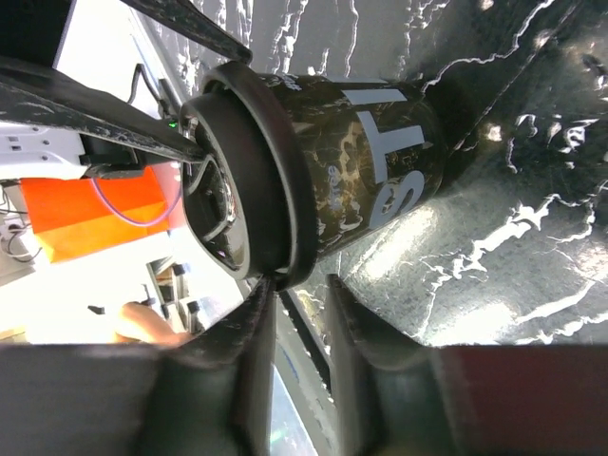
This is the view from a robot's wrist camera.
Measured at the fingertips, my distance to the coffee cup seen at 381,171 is 2.1 in.
